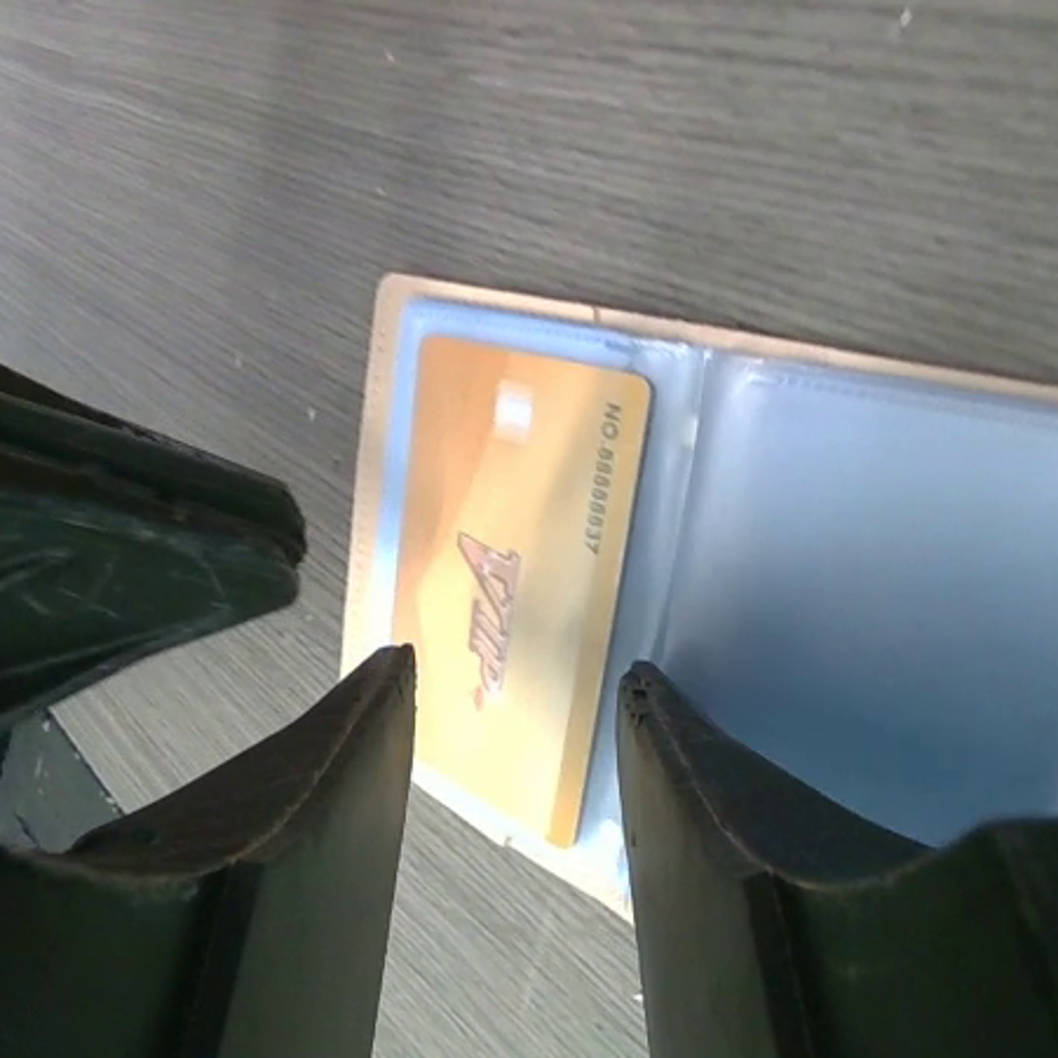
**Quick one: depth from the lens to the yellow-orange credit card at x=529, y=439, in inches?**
6.5 inches.

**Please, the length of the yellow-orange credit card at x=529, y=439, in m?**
0.087 meters.

